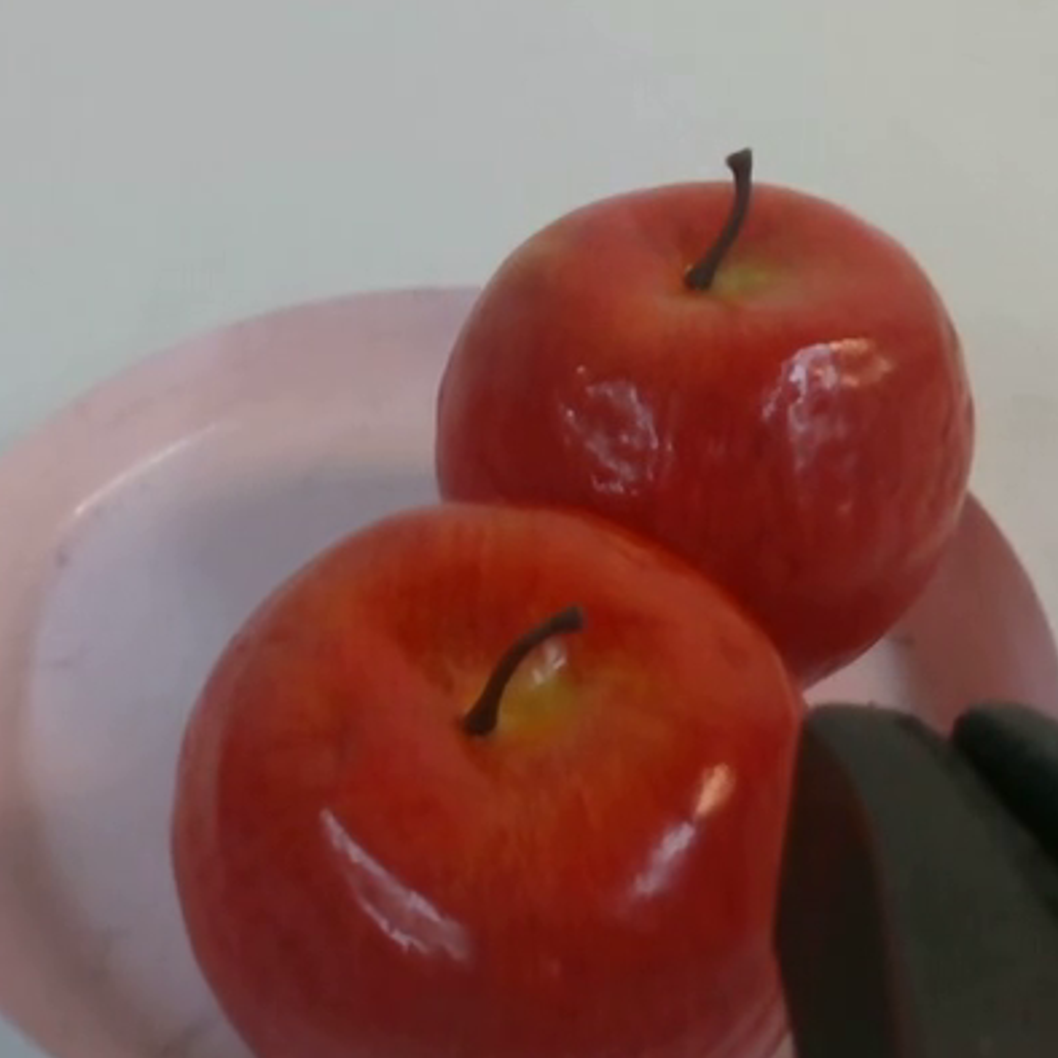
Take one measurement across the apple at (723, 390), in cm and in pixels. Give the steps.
Real size ~ 7.5 cm
Opposite edges: (497, 272), (959, 513)
Size in pixels = sqrt((959 - 497)**2 + (513 - 272)**2) = 521 px
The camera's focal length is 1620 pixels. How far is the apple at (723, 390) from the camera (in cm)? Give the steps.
Distance = focal length * real size / size in pixels = 1620 * 7.5 / 521 = 23.3 cm
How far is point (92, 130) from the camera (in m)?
0.42
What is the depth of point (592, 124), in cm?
41.1
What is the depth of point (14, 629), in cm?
28.7
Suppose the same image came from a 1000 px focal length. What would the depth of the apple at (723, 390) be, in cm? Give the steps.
Distance = focal length * real size / size in pixels = 1000 * 7.5 / 521 = 14.4 cm
